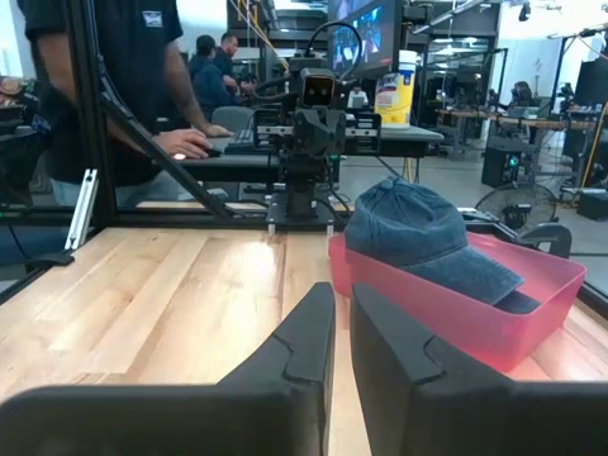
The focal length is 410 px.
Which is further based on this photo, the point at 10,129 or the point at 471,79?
the point at 471,79

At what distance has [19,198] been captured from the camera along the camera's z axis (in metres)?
0.801

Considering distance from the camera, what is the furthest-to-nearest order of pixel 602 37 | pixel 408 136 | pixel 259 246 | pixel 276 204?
1. pixel 602 37
2. pixel 408 136
3. pixel 276 204
4. pixel 259 246

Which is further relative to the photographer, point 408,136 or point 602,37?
point 602,37

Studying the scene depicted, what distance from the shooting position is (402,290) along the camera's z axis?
45.2 centimetres

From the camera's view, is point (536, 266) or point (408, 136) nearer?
point (536, 266)

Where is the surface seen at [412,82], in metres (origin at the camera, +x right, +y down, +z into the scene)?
(0.313, -0.418, 1.187)

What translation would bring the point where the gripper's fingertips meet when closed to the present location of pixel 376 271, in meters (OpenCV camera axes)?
(0.073, 0.031, 0.363)

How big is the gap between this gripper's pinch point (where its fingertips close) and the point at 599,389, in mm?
75

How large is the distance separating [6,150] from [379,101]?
90.7 cm

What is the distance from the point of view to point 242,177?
111.9 cm

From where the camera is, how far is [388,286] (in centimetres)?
46.5

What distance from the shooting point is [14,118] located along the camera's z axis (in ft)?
2.735

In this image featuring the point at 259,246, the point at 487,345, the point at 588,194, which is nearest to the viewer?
the point at 487,345

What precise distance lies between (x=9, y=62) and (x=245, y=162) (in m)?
4.730

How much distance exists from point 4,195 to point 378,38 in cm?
93.6

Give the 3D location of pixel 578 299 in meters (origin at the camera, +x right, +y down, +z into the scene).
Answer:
(0.361, 0.094, 0.534)

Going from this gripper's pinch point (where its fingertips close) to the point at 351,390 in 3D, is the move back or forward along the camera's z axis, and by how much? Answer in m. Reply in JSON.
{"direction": "forward", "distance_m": 0.256}

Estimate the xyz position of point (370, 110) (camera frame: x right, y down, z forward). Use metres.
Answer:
(0.098, -0.172, 0.604)

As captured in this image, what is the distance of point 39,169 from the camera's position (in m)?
0.901

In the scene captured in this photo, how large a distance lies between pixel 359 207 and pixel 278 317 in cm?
16.9

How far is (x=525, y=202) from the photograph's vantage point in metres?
2.873

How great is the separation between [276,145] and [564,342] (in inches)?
17.10

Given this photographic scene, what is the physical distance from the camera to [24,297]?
19.97 inches

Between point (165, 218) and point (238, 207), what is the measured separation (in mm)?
159

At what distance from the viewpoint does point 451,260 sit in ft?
1.521

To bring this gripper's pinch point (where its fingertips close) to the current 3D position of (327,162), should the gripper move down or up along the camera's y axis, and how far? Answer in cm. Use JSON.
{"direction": "up", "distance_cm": 13.5}
